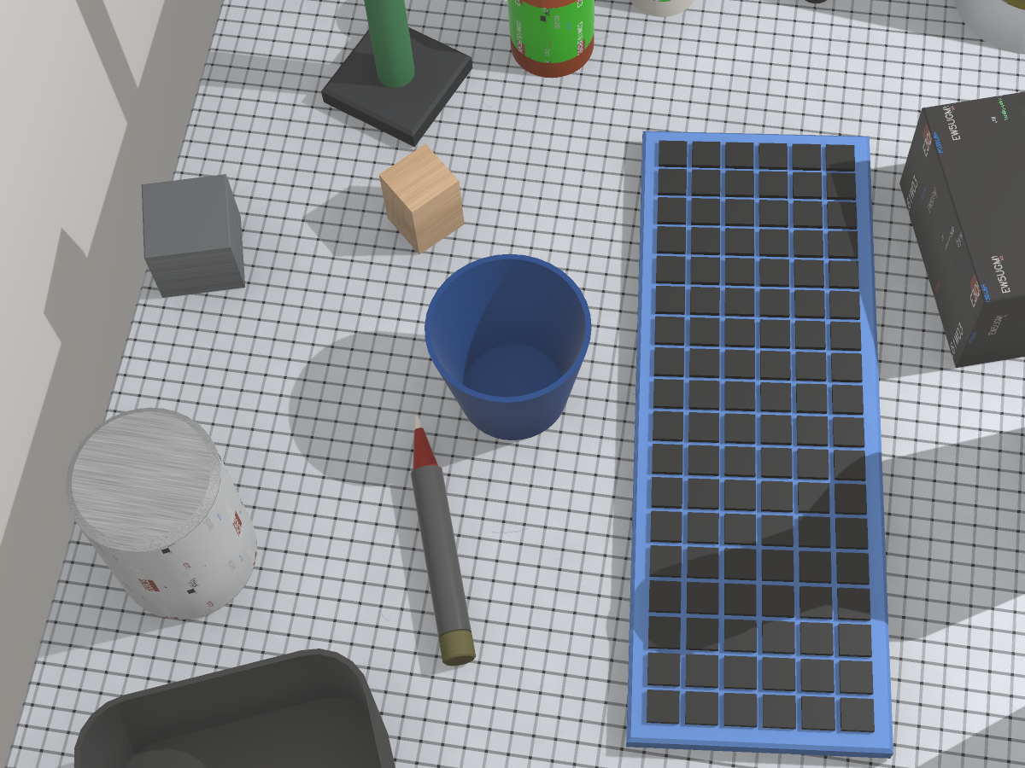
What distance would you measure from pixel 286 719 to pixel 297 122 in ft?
1.187

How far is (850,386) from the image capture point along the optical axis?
3.085 ft

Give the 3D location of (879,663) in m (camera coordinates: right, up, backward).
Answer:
(0.183, -0.139, -0.878)

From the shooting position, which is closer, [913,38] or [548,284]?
[548,284]

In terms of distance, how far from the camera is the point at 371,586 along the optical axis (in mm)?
920

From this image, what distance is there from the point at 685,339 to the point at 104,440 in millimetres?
316

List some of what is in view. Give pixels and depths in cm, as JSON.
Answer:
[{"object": "can", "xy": [162, 512], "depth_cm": 82.4}, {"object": "keyboard", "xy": [758, 451], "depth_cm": 92.9}]

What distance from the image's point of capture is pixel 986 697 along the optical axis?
882mm

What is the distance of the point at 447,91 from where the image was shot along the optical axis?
1.038 meters

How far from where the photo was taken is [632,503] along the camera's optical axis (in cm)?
93.4

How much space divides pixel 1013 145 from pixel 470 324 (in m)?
0.302

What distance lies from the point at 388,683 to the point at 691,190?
0.326m

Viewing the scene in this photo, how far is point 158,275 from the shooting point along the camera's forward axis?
975 mm

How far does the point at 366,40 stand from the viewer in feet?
3.453

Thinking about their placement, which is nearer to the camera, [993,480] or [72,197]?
[993,480]

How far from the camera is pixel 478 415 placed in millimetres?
917

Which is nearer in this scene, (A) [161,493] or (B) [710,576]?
(A) [161,493]

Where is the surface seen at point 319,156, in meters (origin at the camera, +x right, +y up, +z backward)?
(-0.113, 0.134, -1.036)
